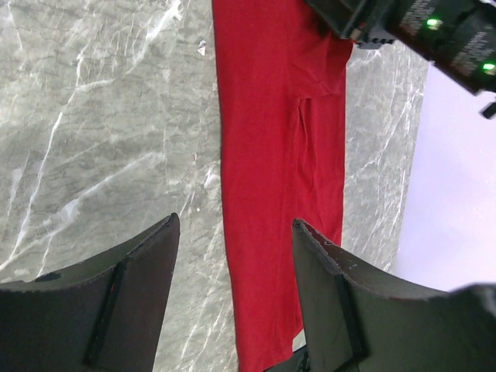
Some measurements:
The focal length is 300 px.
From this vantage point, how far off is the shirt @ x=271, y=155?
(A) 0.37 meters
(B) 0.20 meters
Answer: (A)
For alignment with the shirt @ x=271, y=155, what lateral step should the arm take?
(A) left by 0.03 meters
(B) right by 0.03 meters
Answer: (B)
